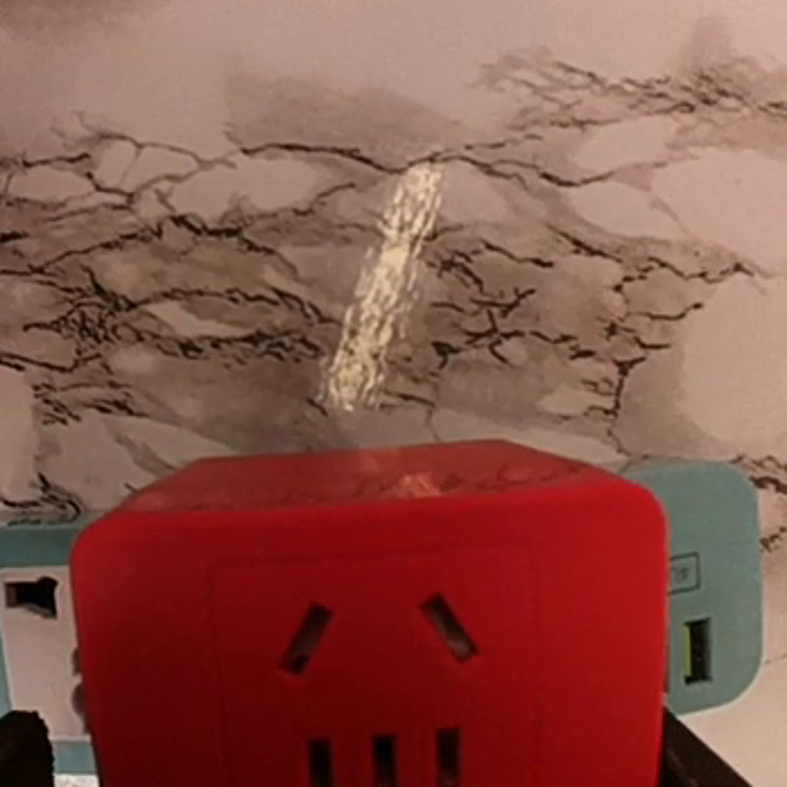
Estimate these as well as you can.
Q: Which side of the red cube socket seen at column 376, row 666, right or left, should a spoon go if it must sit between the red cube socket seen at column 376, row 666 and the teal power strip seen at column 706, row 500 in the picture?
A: right
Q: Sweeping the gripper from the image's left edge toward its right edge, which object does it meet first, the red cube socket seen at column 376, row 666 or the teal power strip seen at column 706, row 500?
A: the red cube socket
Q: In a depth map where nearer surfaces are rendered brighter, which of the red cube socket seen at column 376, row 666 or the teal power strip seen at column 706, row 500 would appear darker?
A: the teal power strip
